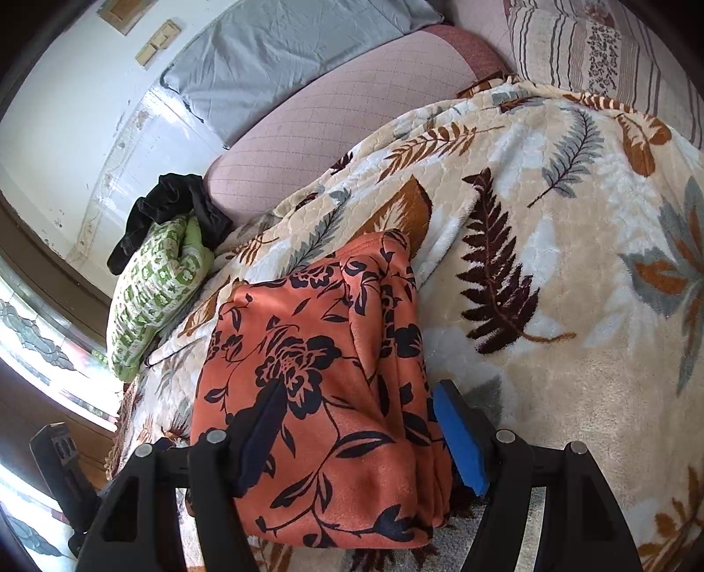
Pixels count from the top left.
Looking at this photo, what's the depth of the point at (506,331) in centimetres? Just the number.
16.4
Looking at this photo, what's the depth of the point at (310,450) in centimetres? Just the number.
13.7
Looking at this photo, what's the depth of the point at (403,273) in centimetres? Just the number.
21.3
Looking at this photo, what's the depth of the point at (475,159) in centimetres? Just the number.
27.0
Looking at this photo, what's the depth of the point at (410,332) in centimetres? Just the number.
17.1
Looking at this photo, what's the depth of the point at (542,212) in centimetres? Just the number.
18.8
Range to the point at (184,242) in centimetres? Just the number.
55.9
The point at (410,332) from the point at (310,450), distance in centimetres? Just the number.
9.5
